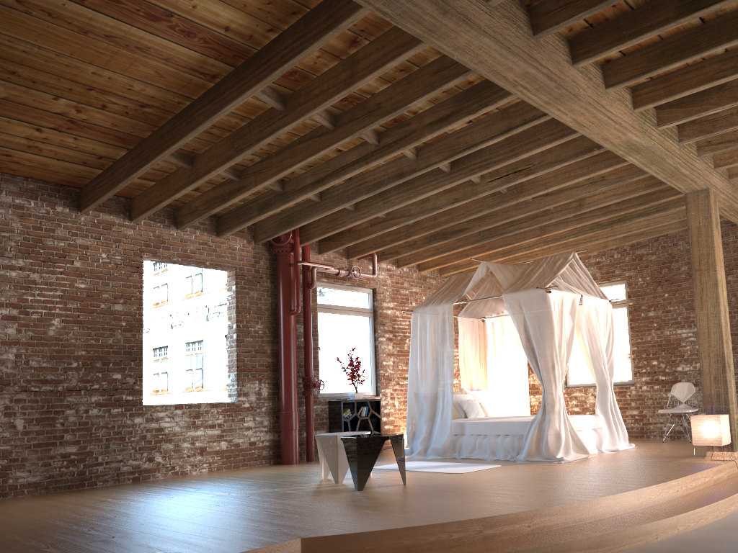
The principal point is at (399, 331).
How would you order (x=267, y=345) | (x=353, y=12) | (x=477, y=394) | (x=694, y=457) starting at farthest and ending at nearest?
1. (x=477, y=394)
2. (x=267, y=345)
3. (x=694, y=457)
4. (x=353, y=12)

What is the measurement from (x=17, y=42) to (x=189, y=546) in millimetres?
3777

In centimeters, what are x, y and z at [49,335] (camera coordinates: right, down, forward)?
(-379, 5, 687)

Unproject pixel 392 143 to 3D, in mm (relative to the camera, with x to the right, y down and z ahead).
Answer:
(-90, -1878, 6353)

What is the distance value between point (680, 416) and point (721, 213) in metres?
3.29

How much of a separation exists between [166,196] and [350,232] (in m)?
2.93

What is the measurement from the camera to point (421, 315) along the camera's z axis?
29.9 feet

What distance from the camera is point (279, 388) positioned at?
884cm

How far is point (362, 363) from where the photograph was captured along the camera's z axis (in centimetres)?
1036

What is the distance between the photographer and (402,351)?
1096 cm

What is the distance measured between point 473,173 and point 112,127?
3701mm

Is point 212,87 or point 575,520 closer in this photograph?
point 575,520

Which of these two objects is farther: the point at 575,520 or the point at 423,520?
the point at 575,520

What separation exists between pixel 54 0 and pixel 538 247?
7858mm

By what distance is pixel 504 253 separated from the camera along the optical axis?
11.0 meters

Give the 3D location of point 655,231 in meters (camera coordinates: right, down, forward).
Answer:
(4.16, -1.64, 10.40)

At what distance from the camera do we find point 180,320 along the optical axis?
102 ft

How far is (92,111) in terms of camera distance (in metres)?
5.62

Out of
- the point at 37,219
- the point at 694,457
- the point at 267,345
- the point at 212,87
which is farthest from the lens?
the point at 267,345

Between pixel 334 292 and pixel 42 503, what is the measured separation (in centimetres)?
524

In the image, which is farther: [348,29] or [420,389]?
[420,389]

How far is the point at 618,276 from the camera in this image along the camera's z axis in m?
10.9

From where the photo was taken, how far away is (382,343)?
10.6 meters
